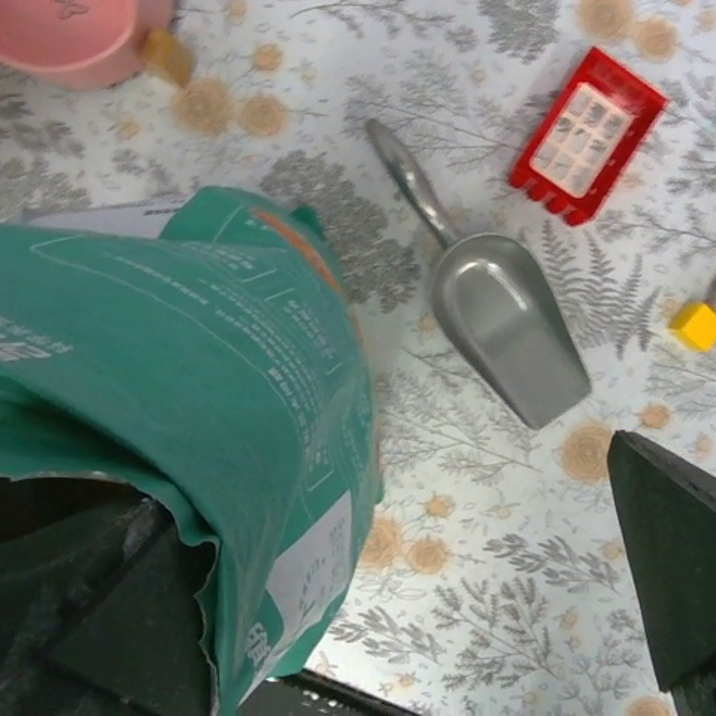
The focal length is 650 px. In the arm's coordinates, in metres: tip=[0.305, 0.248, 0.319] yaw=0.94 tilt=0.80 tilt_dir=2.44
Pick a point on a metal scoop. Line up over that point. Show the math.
Metal scoop: pixel (497, 312)
Going straight down, the gripper lands at: (409, 358)
Error right in the image: about 0.063 m
Error up in the image: about 0.032 m
Image right, in the arm's axes = (cos(yaw), sin(yaw)) = (cos(0.94), sin(0.94)) = (0.590, 0.808)
Image up, in the arm's axes = (-sin(yaw), cos(yaw)) = (-0.808, 0.590)
Move = error right * image right + error up * image up = 0.063 * (0.590, 0.808) + 0.032 * (-0.808, 0.590) = (0.011, 0.070) m
Target = tip + move = (0.305, 0.248) + (0.011, 0.070) = (0.316, 0.318) m
Length of the move = sqrt(0.011^2 + 0.070^2) = 0.071 m
Lined up before moving (within 0.02 m)? 0.071 >= 0.02, so no
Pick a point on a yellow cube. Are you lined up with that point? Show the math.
Yellow cube: pixel (700, 327)
Going straight down, the gripper lands at: (409, 358)
Error right in the image: about 0.204 m
Error up in the image: about 0.022 m
Image right, in the arm's axes = (cos(yaw), sin(yaw)) = (cos(0.94), sin(0.94)) = (0.590, 0.808)
Image up, in the arm's axes = (-sin(yaw), cos(yaw)) = (-0.808, 0.590)
Move = error right * image right + error up * image up = 0.204 * (0.590, 0.808) + 0.022 * (-0.808, 0.590) = (0.103, 0.178) m
Target = tip + move = (0.305, 0.248) + (0.103, 0.178) = (0.408, 0.426) m
Length of the move = sqrt(0.103^2 + 0.178^2) = 0.206 m
Lined up (within 0.02 m)? 0.206 >= 0.02, so no
